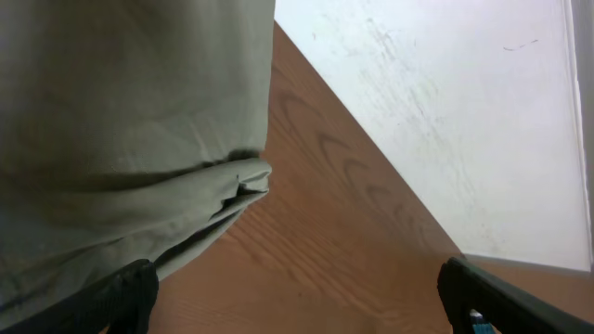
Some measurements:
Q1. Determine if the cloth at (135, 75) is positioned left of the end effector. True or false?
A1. true

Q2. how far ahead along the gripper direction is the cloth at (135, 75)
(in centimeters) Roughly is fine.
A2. Approximately 14cm.

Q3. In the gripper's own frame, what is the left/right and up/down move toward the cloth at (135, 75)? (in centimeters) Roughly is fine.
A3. Left 11cm and up 4cm.

